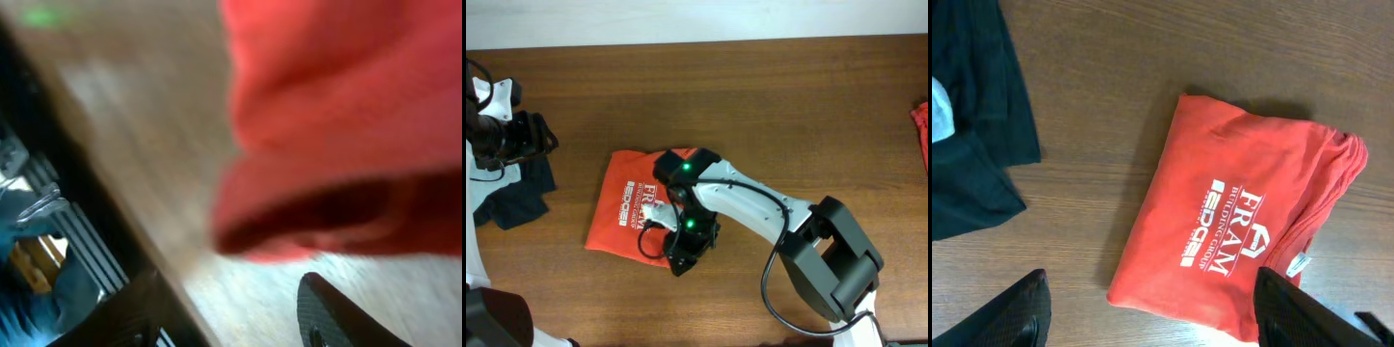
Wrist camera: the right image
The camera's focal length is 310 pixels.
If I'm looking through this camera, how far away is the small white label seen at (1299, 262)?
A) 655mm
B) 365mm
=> B) 365mm
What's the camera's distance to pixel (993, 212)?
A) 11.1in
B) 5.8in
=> A) 11.1in
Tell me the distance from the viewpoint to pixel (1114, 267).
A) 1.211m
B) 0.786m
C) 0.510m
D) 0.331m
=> D) 0.331m
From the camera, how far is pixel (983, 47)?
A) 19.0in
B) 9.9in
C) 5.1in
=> B) 9.9in
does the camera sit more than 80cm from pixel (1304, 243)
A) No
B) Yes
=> A) No
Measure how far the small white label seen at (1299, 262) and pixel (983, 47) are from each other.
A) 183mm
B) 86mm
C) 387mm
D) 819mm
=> C) 387mm
